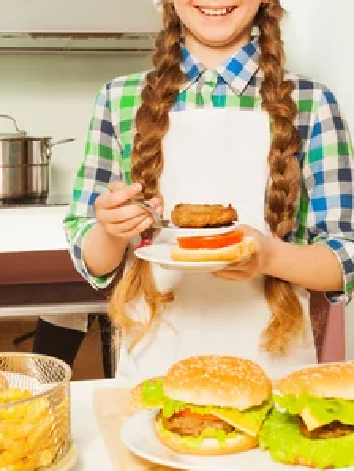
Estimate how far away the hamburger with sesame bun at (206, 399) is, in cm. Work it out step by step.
Endpoints: (140, 401), (272, 401)
Actual size ≈ 13.7 cm
Size in pixels = 272 - 140 = 132 px
Focal length ≈ 940 px
Distance = focal length × actual size / size in pixels = 940 × 13.7 / 132 = 97.6 cm
